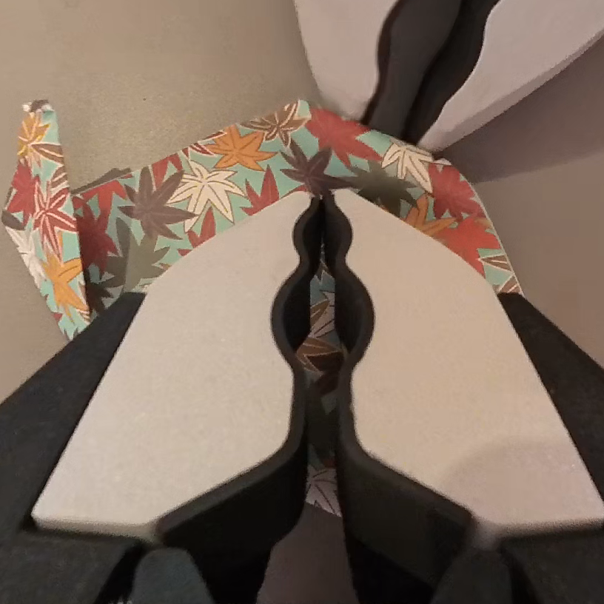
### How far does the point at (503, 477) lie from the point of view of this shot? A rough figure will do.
7 cm

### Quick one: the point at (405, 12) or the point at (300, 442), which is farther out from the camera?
The point at (405, 12)

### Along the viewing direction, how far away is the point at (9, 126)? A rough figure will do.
15 cm

